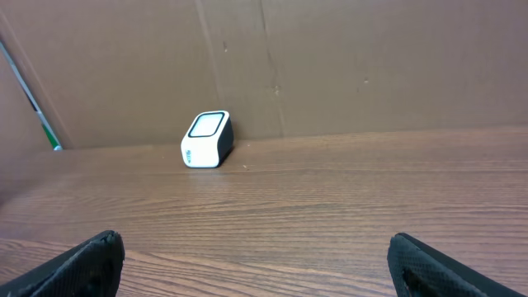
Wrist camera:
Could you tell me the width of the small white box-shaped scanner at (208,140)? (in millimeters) Something like 111 millimeters.
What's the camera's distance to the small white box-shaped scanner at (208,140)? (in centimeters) The camera is 56.4 centimeters from the small white box-shaped scanner at (208,140).
